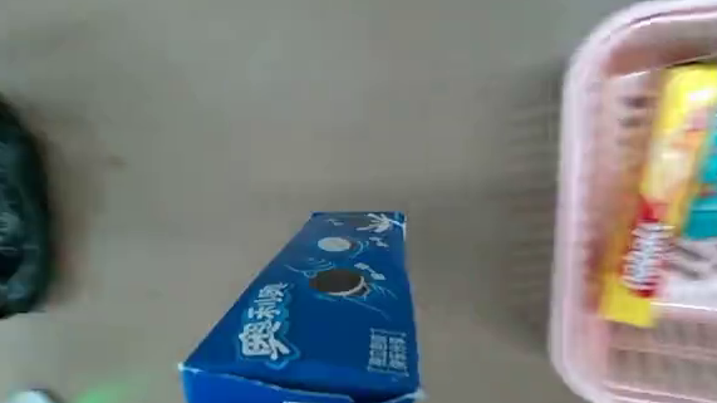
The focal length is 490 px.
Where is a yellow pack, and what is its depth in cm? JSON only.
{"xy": [693, 89], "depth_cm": 33.1}
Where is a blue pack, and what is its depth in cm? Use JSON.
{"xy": [303, 379], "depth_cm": 9.9}
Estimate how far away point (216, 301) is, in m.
0.71
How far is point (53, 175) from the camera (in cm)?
78.8
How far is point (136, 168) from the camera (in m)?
0.70
